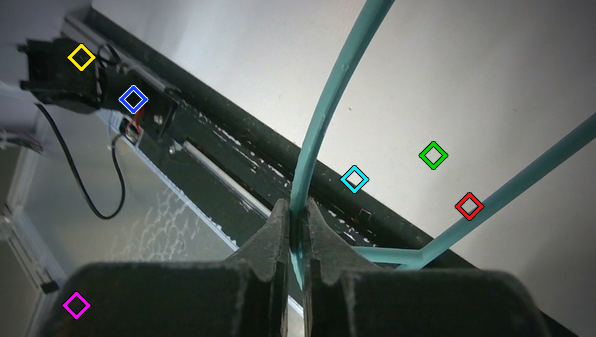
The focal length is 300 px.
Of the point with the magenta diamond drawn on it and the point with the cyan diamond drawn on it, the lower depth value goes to the point with the magenta diamond drawn on it.
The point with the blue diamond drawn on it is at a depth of 19 in.
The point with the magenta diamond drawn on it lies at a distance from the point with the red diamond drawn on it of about 12 in.
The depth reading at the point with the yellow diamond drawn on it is 16 in.
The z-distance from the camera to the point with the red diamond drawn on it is 11 in.
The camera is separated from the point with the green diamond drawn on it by 12 in.
